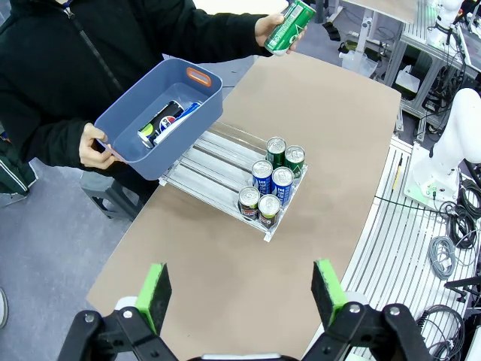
Exceeds 10 centimetres in width: the dark can at (269, 203)?
=> No.
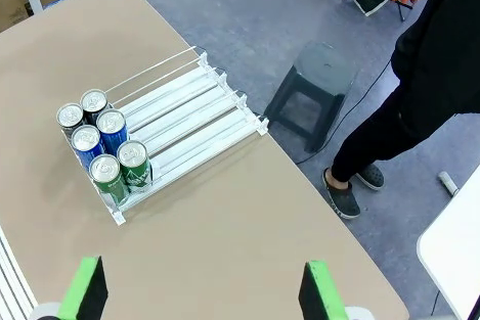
Exceeds 11 centimetres in width: the green can at (105, 172)?
=> No.
